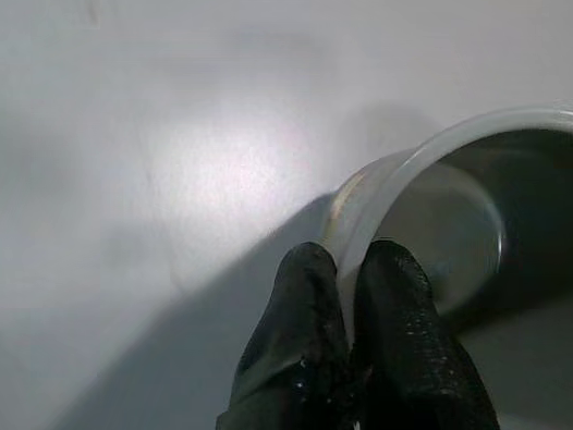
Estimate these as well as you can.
proximity winner point column 536, row 127 vs point column 479, row 290 ... point column 536, row 127
distance to point column 57, row 142 minus distance to point column 321, row 370 ... 3.4 in
depth to point column 329, row 161 ... 6.7 in
lens-to-point column 398, row 331 distance ... 2.6 in
